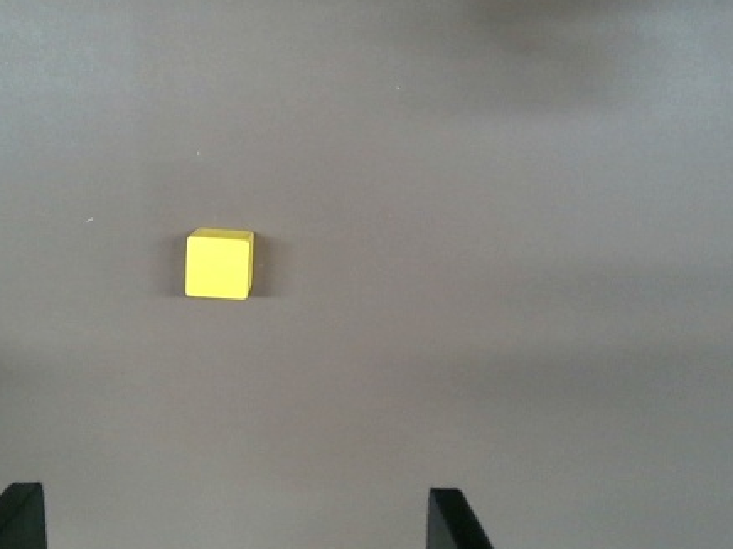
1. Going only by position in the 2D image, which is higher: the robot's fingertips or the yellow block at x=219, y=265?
the yellow block at x=219, y=265
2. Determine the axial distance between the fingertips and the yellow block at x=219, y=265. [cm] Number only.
35.8
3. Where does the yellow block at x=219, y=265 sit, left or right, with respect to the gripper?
left
